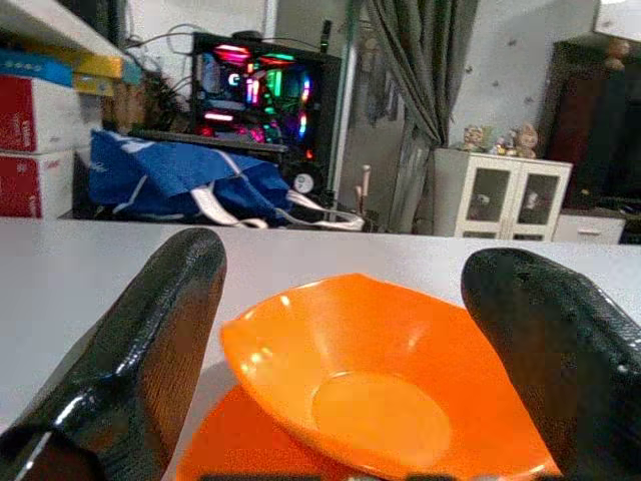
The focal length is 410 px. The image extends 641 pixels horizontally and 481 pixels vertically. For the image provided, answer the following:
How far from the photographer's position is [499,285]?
9.1 centimetres

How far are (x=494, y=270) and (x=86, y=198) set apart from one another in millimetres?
850

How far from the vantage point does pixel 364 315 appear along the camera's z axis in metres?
0.313

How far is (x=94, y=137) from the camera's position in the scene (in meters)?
0.712

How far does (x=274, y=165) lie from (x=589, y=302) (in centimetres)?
81.5

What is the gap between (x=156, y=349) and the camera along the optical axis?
0.062 m

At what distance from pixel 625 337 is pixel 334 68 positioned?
115.4 centimetres

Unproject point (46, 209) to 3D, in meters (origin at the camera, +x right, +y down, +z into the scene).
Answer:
(-0.420, -0.039, 0.616)

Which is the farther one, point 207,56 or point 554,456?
point 207,56

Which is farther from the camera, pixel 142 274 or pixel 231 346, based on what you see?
pixel 231 346

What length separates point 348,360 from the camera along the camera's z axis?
0.965ft

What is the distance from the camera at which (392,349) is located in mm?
302

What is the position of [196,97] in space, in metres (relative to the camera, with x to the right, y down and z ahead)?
(-0.342, -0.379, 1.110)

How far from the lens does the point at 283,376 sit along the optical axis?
257mm

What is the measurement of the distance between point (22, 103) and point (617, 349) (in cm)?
71.3

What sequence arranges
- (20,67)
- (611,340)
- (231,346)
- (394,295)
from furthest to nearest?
(20,67), (394,295), (231,346), (611,340)

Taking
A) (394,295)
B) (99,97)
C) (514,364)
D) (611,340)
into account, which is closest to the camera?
(611,340)

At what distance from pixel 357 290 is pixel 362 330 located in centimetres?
3.2

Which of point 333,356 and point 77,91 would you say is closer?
point 333,356

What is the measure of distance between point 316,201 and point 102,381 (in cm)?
86.9

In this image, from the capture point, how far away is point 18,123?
0.568 metres

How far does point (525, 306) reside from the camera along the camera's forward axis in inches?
3.16

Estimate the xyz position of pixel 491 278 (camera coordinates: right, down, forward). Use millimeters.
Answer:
(40, 10, 94)
